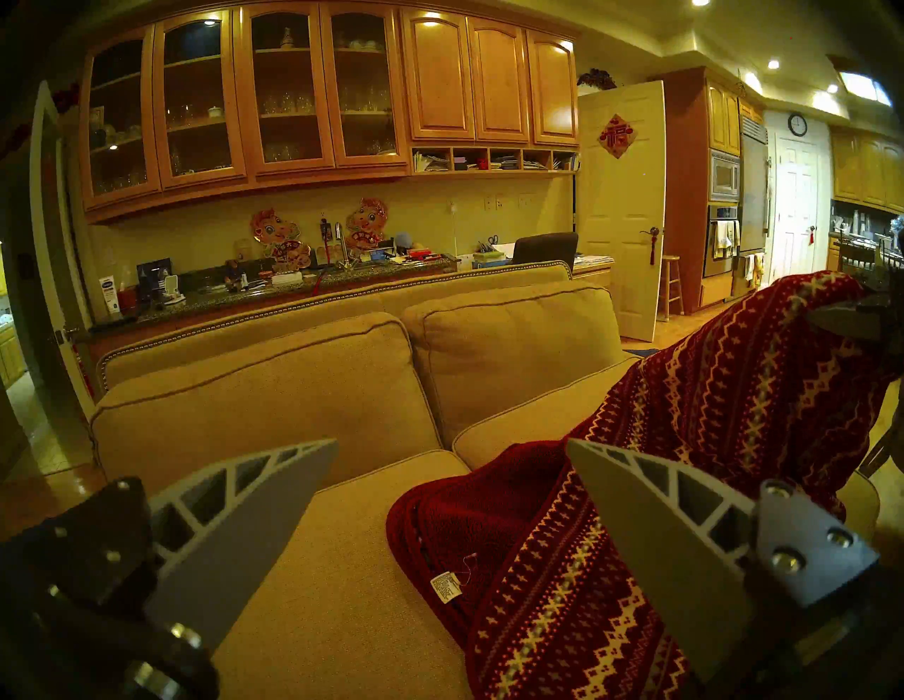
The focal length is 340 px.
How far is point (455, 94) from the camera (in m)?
1.858
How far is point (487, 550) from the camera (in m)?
0.396
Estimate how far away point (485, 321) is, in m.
0.808
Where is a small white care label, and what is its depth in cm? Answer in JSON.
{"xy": [447, 586], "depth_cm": 35.6}
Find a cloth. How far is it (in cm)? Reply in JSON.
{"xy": [551, 581], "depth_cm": 35.1}
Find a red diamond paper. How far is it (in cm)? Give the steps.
Pixel: (616, 137)
Opposite edges: (606, 150), (628, 123)
Size in the image = sqrt((628 - 606)^2 + (150 - 123)^2) = 35 px
Real size ≈ 25.8 cm
Distance = focal length * real size / size in the image = 340 * 25.8 / 35 = 250.6 cm
